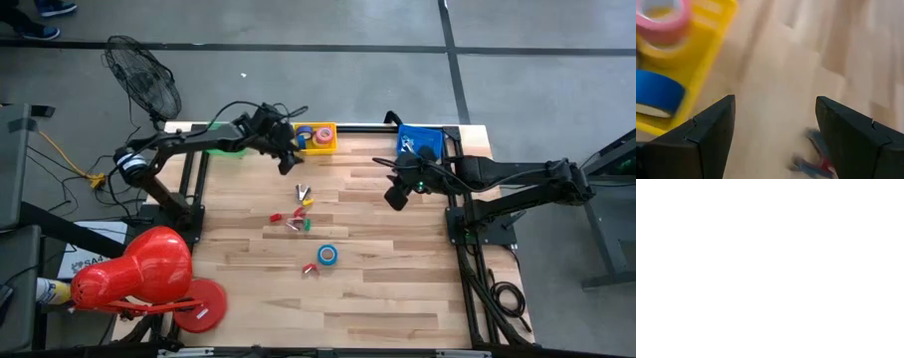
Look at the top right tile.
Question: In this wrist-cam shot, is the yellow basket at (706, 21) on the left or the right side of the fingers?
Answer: Left.

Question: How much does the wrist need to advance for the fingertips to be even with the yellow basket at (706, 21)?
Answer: ~14.2 centimetres.

